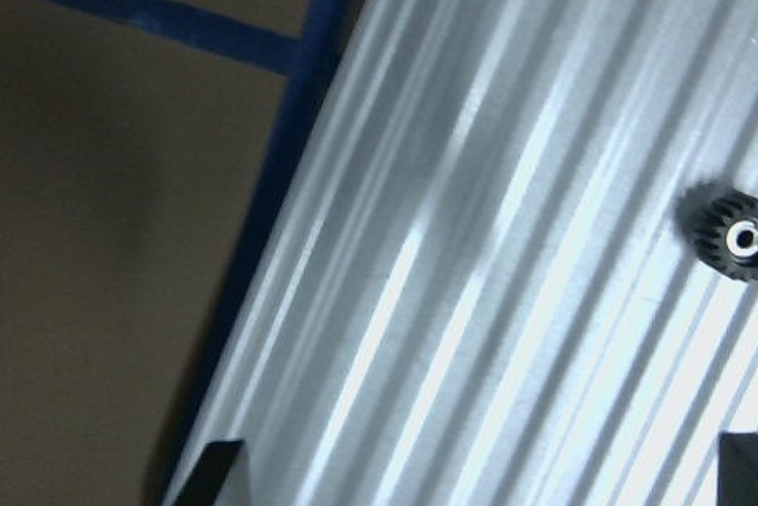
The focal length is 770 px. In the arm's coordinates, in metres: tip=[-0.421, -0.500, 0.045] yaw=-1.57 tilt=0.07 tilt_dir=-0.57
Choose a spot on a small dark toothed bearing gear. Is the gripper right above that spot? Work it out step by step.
Small dark toothed bearing gear: at (740, 234)
Spot straight below the gripper: (459, 381)
Error right in the image: about 0.072 m
Error up in the image: about 0.040 m
Image right, in the arm's axes = (cos(yaw), sin(yaw)) = (cos(-1.57), sin(-1.57)) = (0.001, -1.000)
Image up, in the arm's axes = (-sin(yaw), cos(yaw)) = (1.000, 0.001)
Move = error right * image right + error up * image up = 0.072 * (0.001, -1.000) + 0.040 * (1.000, 0.001) = (0.040, -0.072) m
Goal = tip + move = (-0.421, -0.500) + (0.040, -0.072) = (-0.381, -0.572) m
Distance to move = sqrt(0.040^2 + (-0.072)^2) = 0.082 m
Lined up (within 0.02 m)? 0.082 >= 0.02, so no
